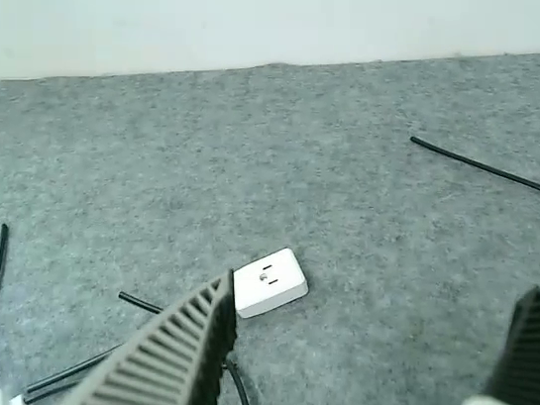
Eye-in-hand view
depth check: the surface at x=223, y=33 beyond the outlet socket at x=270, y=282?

Yes

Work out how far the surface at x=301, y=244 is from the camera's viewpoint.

Around 331 mm

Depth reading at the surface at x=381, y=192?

Around 352 mm

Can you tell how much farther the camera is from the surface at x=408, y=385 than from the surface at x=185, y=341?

Around 164 mm

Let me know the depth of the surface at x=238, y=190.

Around 372 mm

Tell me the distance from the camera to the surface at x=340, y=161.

Around 379 mm

